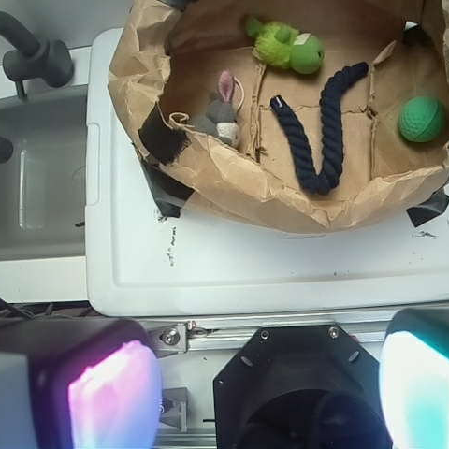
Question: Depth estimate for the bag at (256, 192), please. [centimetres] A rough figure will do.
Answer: 17 cm.

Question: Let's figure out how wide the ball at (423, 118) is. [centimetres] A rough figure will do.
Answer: 4 cm.

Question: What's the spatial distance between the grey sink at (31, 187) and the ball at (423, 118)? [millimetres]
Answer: 398 mm.

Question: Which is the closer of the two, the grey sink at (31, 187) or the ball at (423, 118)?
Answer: The ball.

